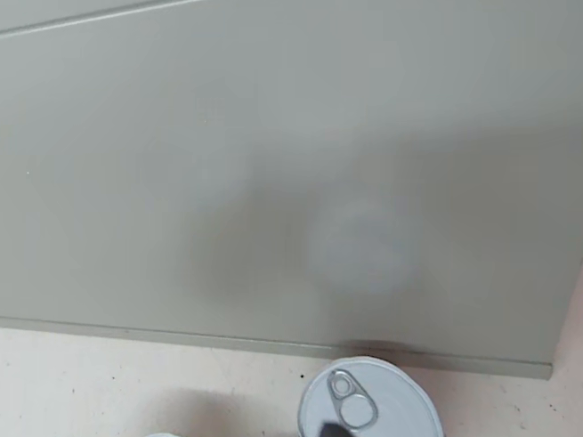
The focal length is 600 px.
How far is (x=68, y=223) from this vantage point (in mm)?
332

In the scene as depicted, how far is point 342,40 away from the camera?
0.680 ft

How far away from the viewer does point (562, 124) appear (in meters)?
0.24

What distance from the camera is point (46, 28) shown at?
19.9 centimetres

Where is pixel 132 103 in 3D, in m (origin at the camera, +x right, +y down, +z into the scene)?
(-0.063, -0.043, 0.236)

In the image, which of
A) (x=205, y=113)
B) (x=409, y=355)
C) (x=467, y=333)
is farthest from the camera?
(x=409, y=355)

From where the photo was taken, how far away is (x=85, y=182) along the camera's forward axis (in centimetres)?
29.1

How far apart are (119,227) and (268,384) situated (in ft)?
0.62

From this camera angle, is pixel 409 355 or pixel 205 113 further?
pixel 409 355

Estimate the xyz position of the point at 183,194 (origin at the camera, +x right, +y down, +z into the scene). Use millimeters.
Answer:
(-52, -10, 295)

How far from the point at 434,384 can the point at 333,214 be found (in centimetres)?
19.5

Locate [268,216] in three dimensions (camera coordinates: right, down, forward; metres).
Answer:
(-0.014, -0.001, 0.311)

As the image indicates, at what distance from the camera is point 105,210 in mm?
315

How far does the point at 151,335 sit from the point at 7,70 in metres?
0.30

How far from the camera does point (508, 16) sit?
200 mm

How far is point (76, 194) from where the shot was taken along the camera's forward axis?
302 mm

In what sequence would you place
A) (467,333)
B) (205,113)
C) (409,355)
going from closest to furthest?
(205,113)
(467,333)
(409,355)

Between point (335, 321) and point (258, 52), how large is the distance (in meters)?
0.24

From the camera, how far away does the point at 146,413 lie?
1.545 ft

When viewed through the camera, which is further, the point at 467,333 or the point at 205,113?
the point at 467,333

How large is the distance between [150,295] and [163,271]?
45 mm

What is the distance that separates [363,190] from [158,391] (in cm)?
26.9
